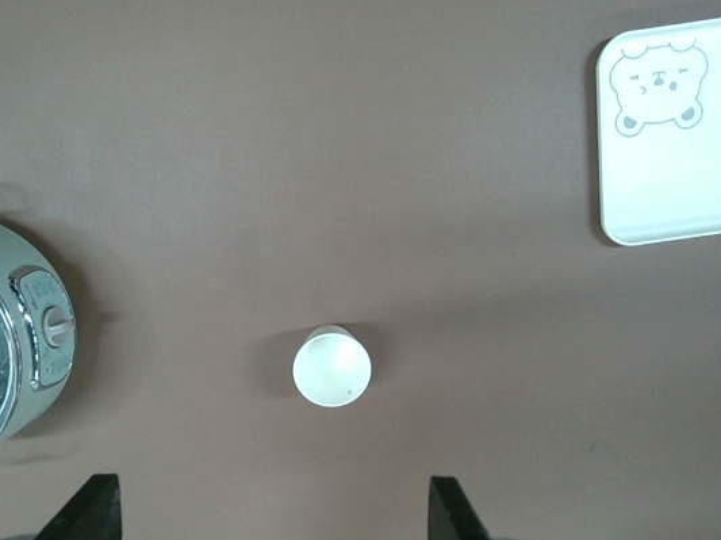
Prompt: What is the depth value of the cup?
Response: about 0.52 m

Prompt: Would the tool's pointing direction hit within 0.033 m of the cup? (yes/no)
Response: no

